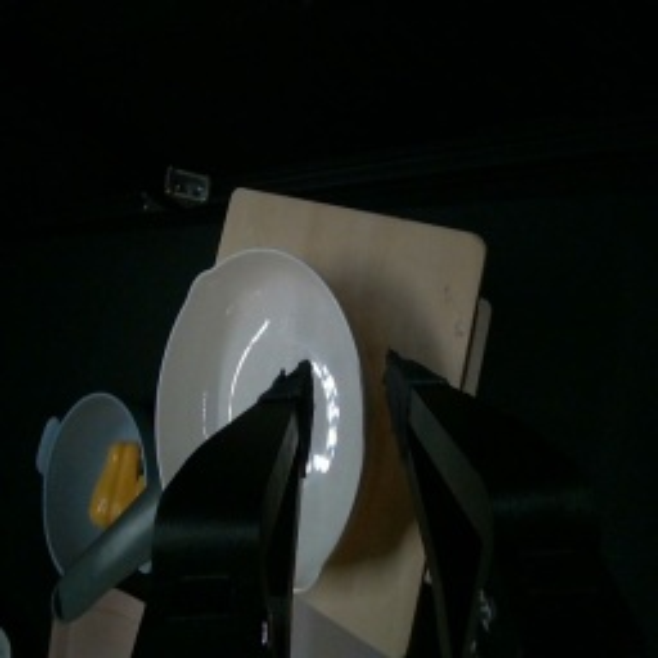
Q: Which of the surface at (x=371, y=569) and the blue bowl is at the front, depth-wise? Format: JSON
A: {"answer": "surface at (x=371, y=569)"}
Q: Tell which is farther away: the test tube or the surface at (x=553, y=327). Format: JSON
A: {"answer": null}
